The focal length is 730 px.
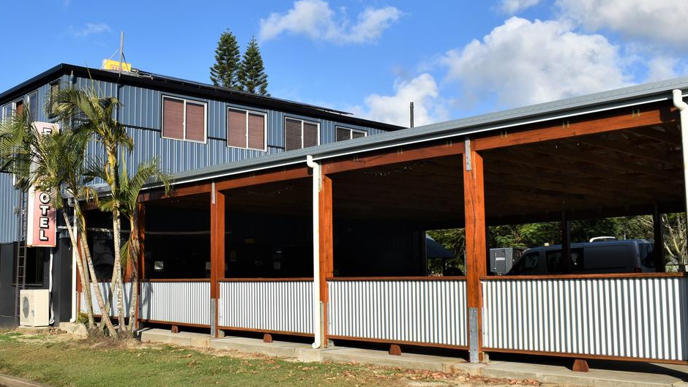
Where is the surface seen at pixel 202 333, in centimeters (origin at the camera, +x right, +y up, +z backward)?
(-314, -311, -1613)

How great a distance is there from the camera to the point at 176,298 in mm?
16390

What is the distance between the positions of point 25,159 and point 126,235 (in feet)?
13.9

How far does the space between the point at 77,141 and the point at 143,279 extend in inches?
154

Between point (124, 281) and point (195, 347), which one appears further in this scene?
point (124, 281)

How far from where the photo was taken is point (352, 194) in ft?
59.8

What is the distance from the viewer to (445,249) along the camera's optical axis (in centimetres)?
3365

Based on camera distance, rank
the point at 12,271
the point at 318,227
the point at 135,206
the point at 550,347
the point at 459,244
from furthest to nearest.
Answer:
1. the point at 459,244
2. the point at 12,271
3. the point at 135,206
4. the point at 318,227
5. the point at 550,347

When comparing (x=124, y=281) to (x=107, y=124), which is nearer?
(x=107, y=124)

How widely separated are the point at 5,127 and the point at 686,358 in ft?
44.1

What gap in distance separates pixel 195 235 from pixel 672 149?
13171mm

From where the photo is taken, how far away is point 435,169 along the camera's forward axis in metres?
13.9

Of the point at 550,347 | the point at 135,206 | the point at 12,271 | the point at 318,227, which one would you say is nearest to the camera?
the point at 550,347

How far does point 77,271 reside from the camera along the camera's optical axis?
18766mm

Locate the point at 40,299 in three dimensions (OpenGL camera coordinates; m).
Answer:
(-7.93, -2.78, -18.88)

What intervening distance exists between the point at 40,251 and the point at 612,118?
52.7 feet

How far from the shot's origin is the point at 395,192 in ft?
58.2

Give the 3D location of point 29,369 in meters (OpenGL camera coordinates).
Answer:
(-5.44, -3.05, -12.48)

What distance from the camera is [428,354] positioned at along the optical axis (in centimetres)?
1194

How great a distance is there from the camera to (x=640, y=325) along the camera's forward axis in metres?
9.15

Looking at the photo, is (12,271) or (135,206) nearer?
(135,206)

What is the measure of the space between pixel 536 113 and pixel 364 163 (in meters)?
3.39

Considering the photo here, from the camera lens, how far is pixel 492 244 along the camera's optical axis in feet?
147
